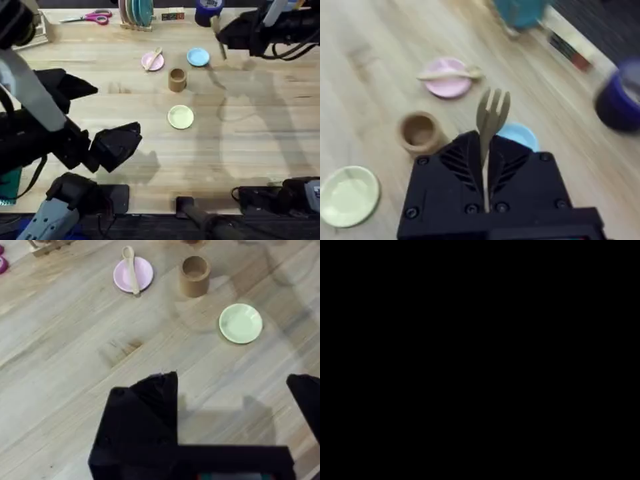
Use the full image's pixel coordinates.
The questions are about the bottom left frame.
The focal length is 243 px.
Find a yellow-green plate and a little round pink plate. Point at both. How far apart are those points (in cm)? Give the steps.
Yellow-green plate: at (240, 324), depth ≈ 45.7 cm
Little round pink plate: at (141, 273), depth ≈ 48.8 cm
Difference in the image plane ≈ 21.8 cm
Depth difference = 48.8 - 45.7 = 3.1 cm
Straight-line distance = √(difference in the image plane² + depth difference²) = √(21.8² + 3.1²) = 22.0 cm
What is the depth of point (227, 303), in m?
0.473
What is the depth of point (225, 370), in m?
0.440
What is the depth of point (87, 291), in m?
0.488
